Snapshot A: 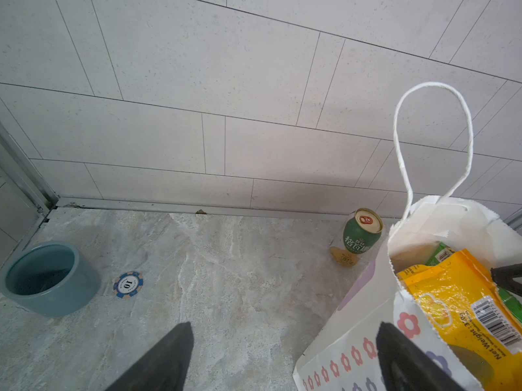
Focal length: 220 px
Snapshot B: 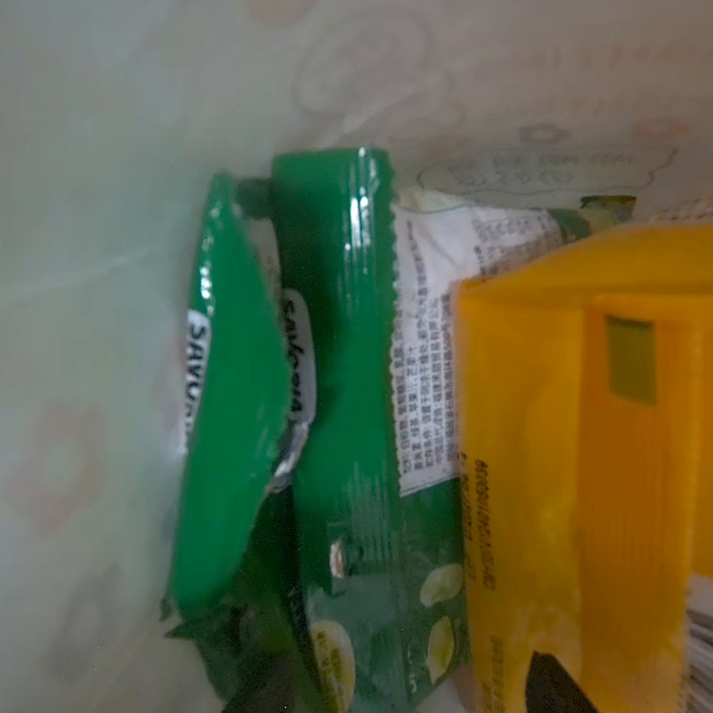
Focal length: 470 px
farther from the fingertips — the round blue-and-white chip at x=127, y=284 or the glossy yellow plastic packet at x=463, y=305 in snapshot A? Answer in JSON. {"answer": "round blue-and-white chip"}
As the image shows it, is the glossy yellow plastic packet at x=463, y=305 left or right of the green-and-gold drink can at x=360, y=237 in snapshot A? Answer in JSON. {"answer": "right"}
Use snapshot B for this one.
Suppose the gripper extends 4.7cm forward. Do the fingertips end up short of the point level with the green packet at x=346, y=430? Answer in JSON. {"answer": false}
